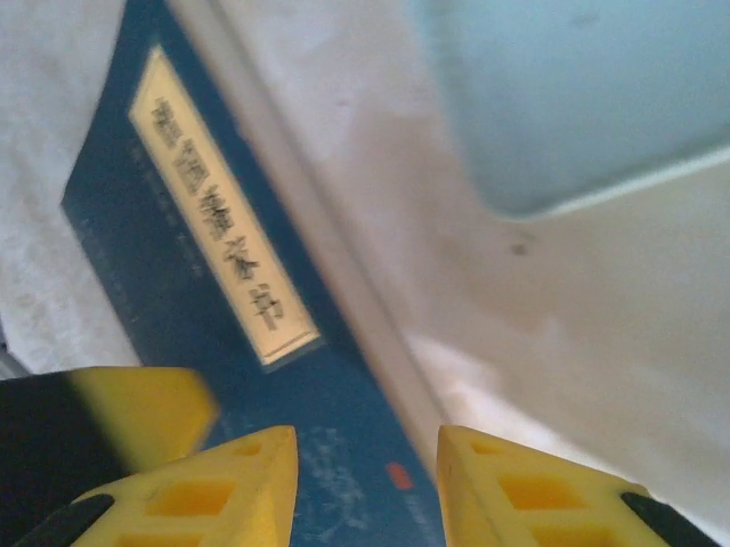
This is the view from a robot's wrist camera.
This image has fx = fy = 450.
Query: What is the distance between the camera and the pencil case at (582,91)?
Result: 3.0 in
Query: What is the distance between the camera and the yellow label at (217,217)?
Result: 5.4 in
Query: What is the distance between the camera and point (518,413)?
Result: 4.0 in
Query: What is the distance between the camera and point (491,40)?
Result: 3.3 in
